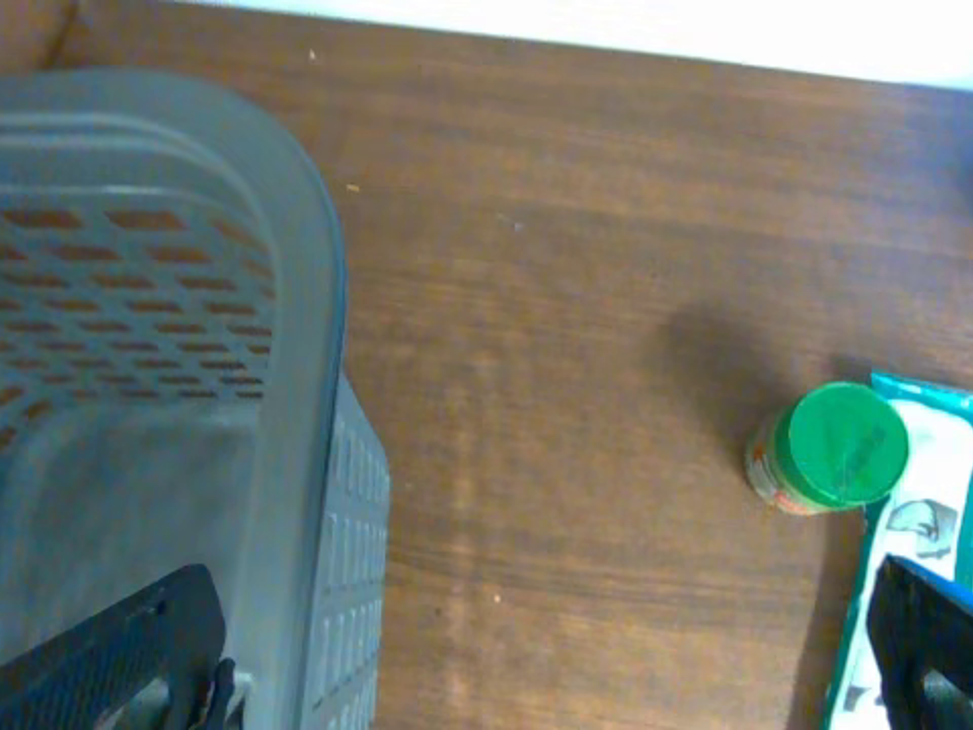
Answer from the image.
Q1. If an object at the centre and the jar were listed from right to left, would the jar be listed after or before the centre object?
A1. before

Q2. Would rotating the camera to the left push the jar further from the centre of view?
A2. yes

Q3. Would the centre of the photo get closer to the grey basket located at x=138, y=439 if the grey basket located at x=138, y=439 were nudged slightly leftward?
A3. no

